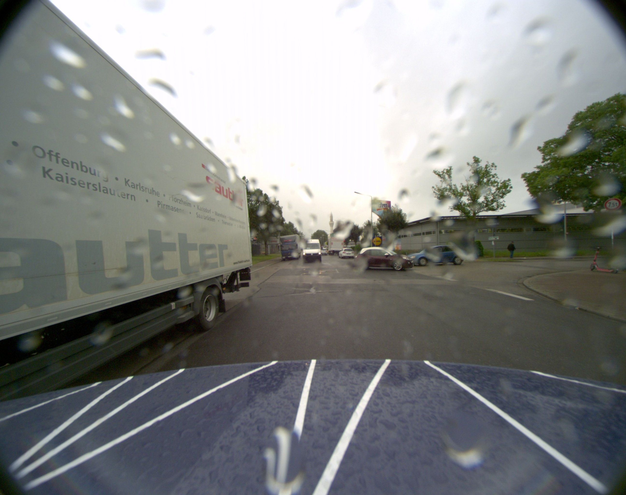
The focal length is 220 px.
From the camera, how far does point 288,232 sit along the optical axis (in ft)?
210

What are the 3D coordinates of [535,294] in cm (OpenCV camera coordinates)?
(747, 148, 741)

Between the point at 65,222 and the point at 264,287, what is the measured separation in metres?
8.36

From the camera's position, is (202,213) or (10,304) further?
(202,213)

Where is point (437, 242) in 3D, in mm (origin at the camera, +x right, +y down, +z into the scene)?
(15923, -909, 28319)

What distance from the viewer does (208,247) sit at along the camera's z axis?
174 inches

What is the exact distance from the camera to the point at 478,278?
10550 millimetres

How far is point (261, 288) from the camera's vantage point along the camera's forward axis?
32.0 feet

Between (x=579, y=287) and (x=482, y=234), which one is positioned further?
(x=482, y=234)

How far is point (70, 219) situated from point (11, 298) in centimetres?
74

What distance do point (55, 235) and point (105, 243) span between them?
44 centimetres

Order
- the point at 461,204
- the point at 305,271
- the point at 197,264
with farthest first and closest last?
the point at 461,204 → the point at 305,271 → the point at 197,264

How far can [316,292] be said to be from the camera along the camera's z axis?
8.42 m

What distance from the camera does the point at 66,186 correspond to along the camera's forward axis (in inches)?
76.6

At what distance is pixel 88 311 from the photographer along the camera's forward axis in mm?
2053

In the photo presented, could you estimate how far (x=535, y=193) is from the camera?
12381 millimetres

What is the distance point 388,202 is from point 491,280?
79.7 ft

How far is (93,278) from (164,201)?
148 cm

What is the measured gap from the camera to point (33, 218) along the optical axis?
1.70 m

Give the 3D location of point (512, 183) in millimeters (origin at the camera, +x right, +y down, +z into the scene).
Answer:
(16968, -5715, 18819)

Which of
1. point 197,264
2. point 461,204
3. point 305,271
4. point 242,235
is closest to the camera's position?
point 197,264

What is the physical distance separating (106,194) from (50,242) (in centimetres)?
75

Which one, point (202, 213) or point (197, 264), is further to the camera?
point (202, 213)
